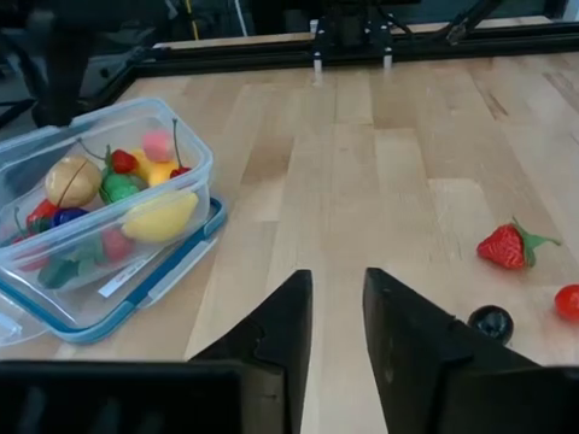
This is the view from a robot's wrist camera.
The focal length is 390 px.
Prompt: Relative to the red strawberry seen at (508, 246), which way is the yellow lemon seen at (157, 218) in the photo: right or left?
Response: left

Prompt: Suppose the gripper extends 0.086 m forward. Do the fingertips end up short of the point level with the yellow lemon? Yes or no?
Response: yes

